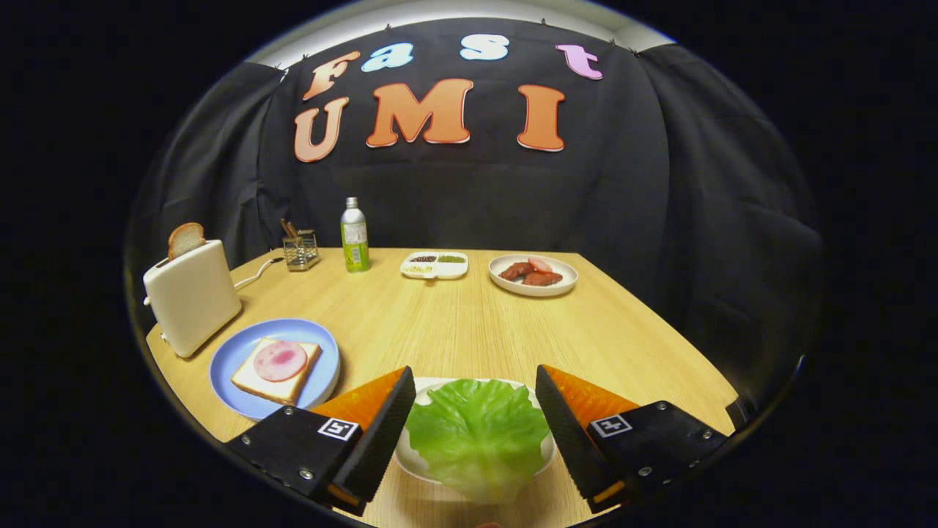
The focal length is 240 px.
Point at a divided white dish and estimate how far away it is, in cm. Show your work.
Location: (434, 265)
Edges: (401, 265), (468, 265)
Size in pixels = 468 - 401 = 67 px
Physical size ≈ 16.6 cm
Depth = focal length * physical size / size in pixels = 240 * 16.6 / 67 = 59.5 cm
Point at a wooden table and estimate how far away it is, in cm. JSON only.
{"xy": [454, 323], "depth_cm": 36.7}
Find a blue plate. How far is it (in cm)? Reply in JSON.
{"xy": [322, 367], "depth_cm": 22.7}
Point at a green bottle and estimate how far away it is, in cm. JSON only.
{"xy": [355, 236], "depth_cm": 51.2}
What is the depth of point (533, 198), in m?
0.729
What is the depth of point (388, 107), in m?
0.600
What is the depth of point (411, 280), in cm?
52.4
